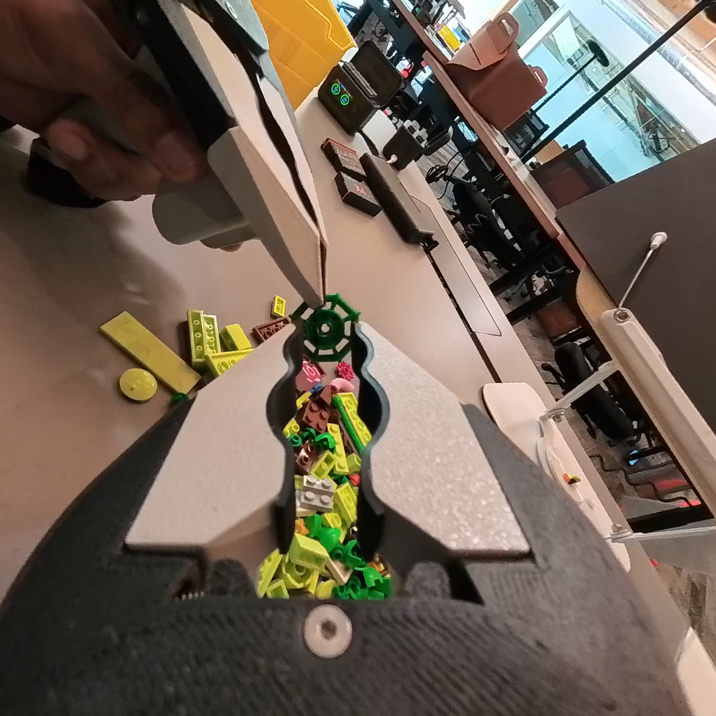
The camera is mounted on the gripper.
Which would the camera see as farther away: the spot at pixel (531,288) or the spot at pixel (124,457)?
spot at pixel (531,288)
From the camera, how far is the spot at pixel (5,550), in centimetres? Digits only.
11.5
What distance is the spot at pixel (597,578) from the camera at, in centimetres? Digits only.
6.3
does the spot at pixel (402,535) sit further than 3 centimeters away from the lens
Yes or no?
Yes
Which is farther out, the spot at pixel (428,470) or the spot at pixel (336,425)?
spot at pixel (336,425)
